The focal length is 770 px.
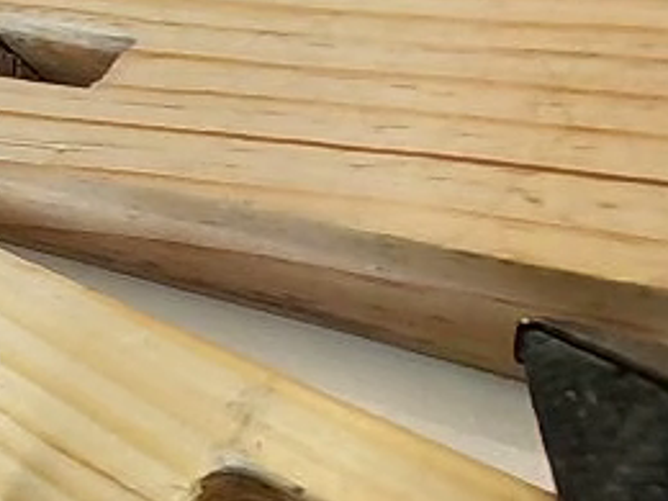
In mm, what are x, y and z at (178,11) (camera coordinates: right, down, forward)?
(-30, -46, 150)

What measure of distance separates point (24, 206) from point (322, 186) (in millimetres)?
62

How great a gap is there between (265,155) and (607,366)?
0.06 metres

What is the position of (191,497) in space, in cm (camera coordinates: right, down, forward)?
(-1.9, 3.3, 10.1)

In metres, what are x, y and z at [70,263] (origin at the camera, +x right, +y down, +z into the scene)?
(-0.054, 0.003, 0.153)

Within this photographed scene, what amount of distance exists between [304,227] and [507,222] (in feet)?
0.09

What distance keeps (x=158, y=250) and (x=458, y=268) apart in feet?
0.18

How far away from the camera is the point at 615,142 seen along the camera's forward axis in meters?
0.12

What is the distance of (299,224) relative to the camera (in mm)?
116

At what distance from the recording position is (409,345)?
0.437 ft

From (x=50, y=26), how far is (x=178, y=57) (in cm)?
3.4

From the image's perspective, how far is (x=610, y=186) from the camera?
111 millimetres

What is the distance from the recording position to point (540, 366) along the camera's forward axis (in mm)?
86

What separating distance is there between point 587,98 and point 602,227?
2.4cm

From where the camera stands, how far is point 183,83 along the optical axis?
0.447 ft

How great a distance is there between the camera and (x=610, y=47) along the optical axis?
127 millimetres

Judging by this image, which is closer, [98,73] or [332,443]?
[332,443]

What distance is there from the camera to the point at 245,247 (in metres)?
0.13

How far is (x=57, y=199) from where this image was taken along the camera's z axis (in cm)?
13.5
